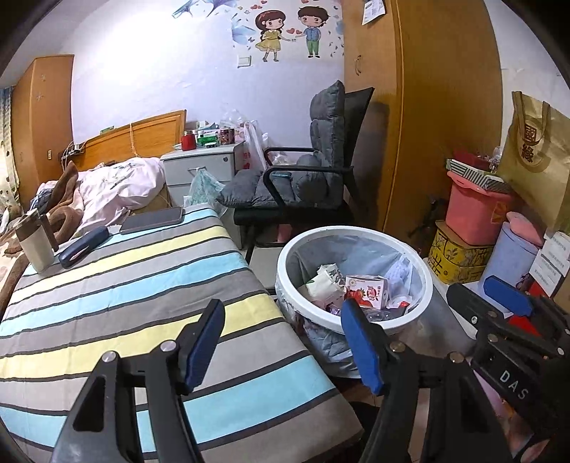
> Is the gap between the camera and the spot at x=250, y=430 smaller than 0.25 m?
yes
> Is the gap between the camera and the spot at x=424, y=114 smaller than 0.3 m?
no
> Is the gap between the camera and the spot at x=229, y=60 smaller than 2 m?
yes
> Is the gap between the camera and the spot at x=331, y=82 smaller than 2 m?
yes
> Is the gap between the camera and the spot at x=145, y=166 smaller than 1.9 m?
yes
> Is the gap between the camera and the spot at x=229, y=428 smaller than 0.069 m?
no
